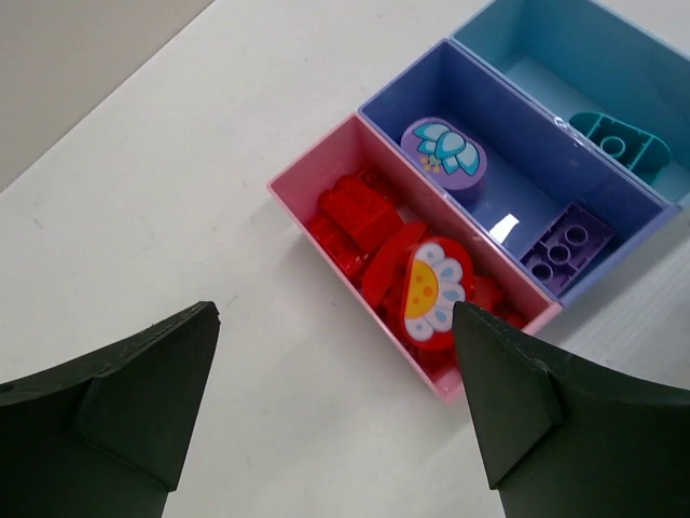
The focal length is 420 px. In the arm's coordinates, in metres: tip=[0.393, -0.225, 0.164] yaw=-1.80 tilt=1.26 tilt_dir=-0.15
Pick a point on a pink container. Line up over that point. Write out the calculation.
Pink container: pixel (353, 146)
Going straight down, the gripper lands at: (393, 364)
Gap right in the image ≈ -0.013 m
Gap up in the image ≈ 0.137 m
Image right, in the arm's axes = (cos(yaw), sin(yaw)) = (cos(-1.80), sin(-1.80)) = (-0.227, -0.974)
Image up, in the arm's axes = (-sin(yaw), cos(yaw)) = (0.974, -0.227)
Move = gap right × image right + gap up × image up = -0.013 × (-0.227, -0.974) + 0.137 × (0.974, -0.227) = (0.136, -0.018) m
Goal = tip + move = (0.393, -0.225) + (0.136, -0.018) = (0.529, -0.243) m
Distance to move = √(0.136² + (-0.018)²) = 0.137 m
Lined up before moving (within 0.02 m)? 0.137 ≥ 0.02, so no
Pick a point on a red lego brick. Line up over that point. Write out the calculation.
Red lego brick: pixel (364, 216)
Going straight down, the gripper lands at: (393, 364)
Gap right in the image ≈ -0.007 m
Gap up in the image ≈ 0.085 m
Image right, in the arm's axes = (cos(yaw), sin(yaw)) = (cos(-1.80), sin(-1.80)) = (-0.227, -0.974)
Image up, in the arm's axes = (-sin(yaw), cos(yaw)) = (0.974, -0.227)
Move = gap right × image right + gap up × image up = -0.007 × (-0.227, -0.974) + 0.085 × (0.974, -0.227) = (0.084, -0.012) m
Goal = tip + move = (0.393, -0.225) + (0.084, -0.012) = (0.477, -0.237) m
Distance to move = √(0.084² + (-0.012)²) = 0.085 m
Lined up before moving (within 0.02 m)? 0.085 ≥ 0.02, so no
